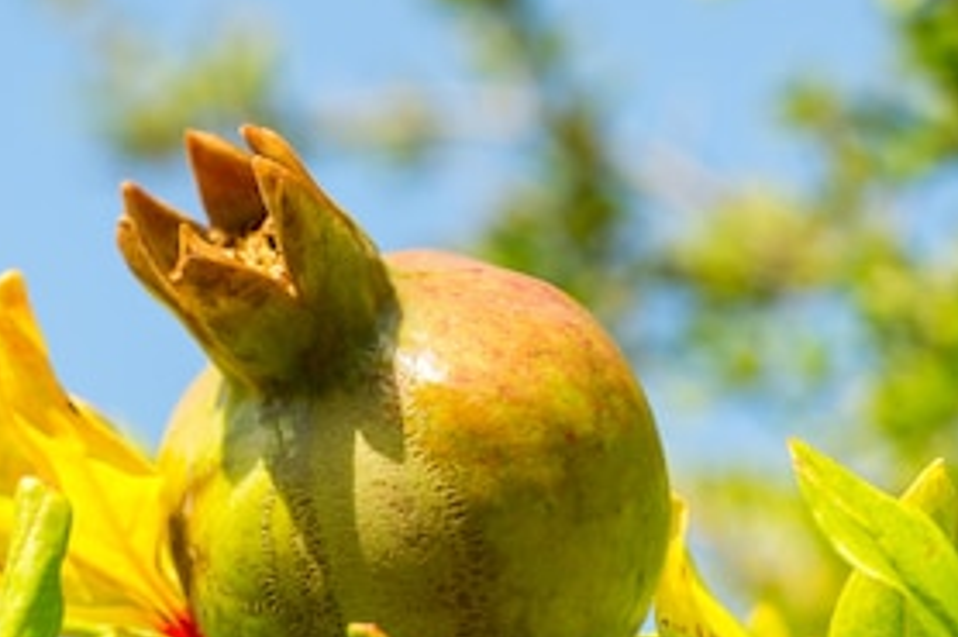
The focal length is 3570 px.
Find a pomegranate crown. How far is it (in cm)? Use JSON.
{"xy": [260, 266], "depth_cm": 42.5}
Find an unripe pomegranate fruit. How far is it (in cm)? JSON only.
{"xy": [391, 452], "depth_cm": 41.5}
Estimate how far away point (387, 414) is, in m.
0.417
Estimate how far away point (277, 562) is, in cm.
41.9
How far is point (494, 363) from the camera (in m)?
0.418
